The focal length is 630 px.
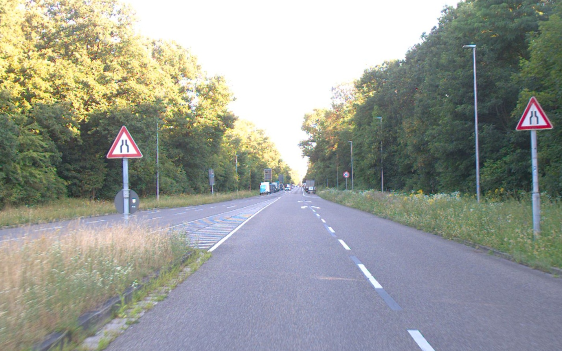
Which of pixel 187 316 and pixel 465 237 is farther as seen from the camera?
pixel 465 237

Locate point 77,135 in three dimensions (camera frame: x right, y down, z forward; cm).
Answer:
(-1837, -345, 5830)

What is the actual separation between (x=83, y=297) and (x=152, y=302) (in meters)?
1.39

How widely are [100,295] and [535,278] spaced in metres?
7.29

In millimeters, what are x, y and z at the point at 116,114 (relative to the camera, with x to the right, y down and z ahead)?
(-13638, -4822, 53415)

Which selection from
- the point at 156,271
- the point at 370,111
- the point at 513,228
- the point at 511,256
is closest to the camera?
the point at 156,271

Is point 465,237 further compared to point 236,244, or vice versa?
point 465,237

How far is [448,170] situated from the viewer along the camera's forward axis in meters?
39.8

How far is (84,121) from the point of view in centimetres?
5828

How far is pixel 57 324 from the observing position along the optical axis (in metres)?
6.39

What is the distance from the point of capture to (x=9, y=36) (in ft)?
156

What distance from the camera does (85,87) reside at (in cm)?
5493

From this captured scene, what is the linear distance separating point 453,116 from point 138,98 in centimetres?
2917

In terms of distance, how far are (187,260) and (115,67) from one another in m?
45.0

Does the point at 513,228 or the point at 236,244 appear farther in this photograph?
the point at 236,244

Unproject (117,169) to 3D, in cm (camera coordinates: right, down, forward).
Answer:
(-1595, -54, 6269)

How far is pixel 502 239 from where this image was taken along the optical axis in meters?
15.5

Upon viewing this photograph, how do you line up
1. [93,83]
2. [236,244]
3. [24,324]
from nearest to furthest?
[24,324]
[236,244]
[93,83]

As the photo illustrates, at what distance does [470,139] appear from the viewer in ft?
122

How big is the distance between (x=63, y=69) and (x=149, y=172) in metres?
18.5

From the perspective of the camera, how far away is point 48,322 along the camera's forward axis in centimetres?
611

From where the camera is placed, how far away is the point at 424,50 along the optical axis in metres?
53.1

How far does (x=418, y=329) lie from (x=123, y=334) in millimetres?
3132
